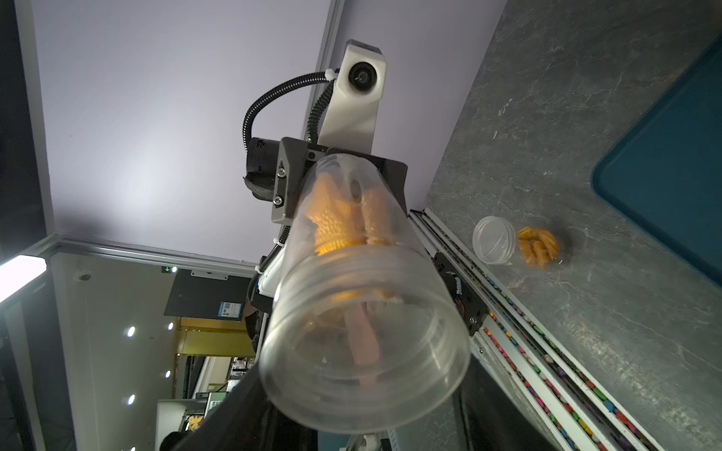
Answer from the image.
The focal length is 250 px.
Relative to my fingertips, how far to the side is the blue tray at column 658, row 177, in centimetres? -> 34.2 right
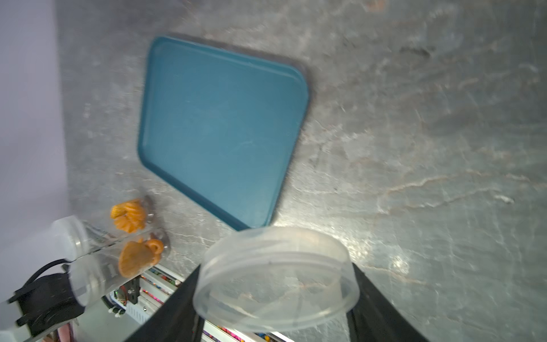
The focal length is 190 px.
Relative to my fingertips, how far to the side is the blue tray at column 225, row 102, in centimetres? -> 7.6 left
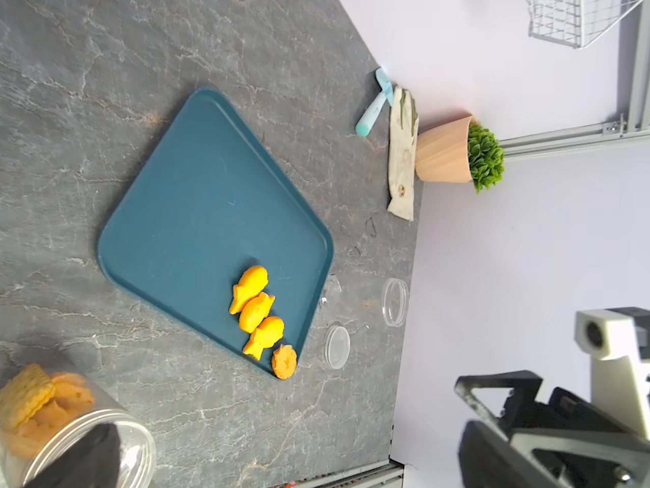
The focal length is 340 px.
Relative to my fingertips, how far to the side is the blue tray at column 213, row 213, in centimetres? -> 7.3 left
